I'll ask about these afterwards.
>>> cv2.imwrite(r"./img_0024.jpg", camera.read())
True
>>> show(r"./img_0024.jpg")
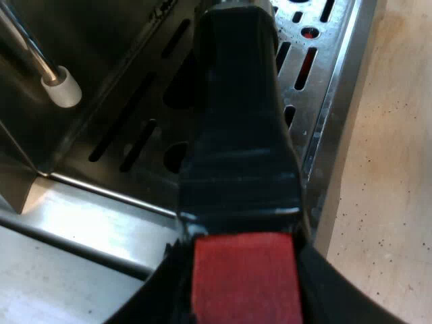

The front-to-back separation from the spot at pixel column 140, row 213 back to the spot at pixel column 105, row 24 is 3.1 centimetres.
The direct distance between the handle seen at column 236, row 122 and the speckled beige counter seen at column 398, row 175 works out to 18.6 centimetres.
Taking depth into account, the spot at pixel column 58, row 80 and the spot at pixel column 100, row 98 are 4.0 centimetres apart.
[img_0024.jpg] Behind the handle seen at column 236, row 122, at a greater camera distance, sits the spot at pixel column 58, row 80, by 7.2 centimetres.
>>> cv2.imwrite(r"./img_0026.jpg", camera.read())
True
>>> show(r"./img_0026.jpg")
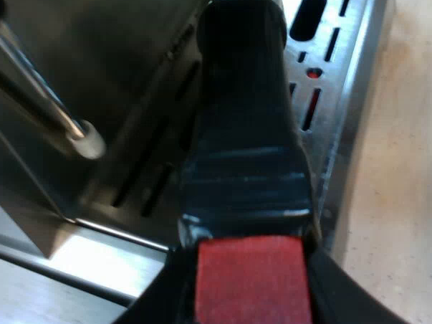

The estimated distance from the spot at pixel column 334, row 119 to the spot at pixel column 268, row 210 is 17.8 centimetres.
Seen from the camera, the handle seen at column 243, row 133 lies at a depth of 9.5 centimetres.
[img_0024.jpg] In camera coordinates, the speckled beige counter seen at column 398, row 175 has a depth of 25.2 centimetres.
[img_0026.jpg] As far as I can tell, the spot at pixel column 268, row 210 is 8.2 centimetres from the camera.
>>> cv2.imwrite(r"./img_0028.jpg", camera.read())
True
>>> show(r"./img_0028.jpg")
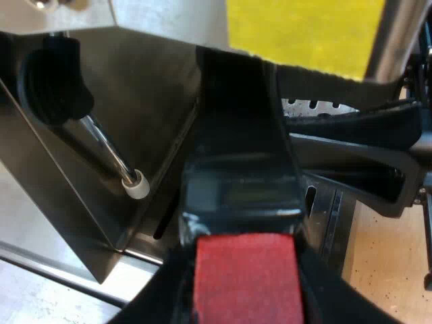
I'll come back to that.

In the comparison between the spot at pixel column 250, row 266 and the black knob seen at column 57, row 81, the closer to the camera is the spot at pixel column 250, row 266.
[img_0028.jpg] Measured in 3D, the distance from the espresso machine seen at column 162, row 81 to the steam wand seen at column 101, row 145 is 6.5 centimetres.
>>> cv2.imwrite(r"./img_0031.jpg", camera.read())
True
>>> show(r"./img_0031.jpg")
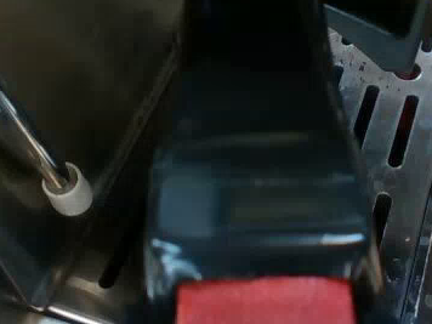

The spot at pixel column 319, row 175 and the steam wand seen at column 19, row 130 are 12.8 centimetres apart.
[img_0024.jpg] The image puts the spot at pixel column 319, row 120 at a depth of 20.7 centimetres.
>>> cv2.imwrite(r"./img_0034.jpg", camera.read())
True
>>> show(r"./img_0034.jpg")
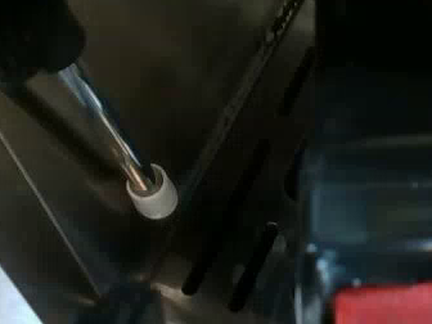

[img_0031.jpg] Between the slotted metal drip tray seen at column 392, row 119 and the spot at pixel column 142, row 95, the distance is 9.5 centimetres.
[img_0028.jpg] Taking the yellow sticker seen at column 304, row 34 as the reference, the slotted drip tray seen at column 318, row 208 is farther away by 17.7 centimetres.
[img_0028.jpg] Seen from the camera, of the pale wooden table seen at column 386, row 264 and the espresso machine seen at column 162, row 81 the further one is the pale wooden table.
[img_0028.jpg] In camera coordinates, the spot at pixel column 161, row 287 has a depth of 8.5 centimetres.
